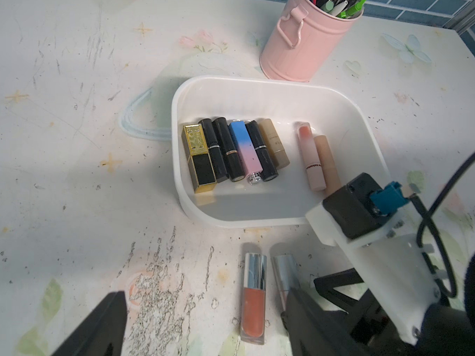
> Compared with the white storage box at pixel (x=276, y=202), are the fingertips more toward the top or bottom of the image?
The fingertips are nearer the bottom of the image than the white storage box at pixel (x=276, y=202).
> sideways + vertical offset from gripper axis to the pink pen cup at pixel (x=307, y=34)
To center the pink pen cup at pixel (x=307, y=34) on the tool axis, the gripper moves 134 millimeters to the right and 89 millimeters up.
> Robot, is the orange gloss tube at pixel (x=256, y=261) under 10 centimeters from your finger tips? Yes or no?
no
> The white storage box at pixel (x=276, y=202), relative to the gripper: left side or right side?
Should be right.
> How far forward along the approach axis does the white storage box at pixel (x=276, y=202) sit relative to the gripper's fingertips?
Something like 181 millimeters.
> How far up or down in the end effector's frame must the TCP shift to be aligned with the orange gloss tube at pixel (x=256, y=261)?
Move the gripper 120 millimeters down.
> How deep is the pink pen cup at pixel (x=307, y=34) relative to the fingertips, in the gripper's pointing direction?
Roughly 282 millimeters ahead of the tips.
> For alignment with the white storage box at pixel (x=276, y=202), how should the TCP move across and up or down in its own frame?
Move the gripper 91 millimeters to the right and 90 millimeters down.
